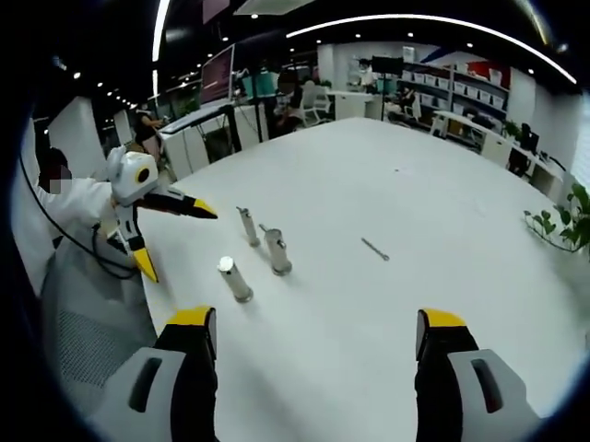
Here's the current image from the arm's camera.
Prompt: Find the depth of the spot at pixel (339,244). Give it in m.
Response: 0.282 m or so.

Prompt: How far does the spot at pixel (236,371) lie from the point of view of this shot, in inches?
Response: Maybe 6.1 in.

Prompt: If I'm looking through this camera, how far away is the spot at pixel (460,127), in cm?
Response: It's 305.6 cm away.

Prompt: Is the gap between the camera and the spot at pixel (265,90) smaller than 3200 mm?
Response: Yes

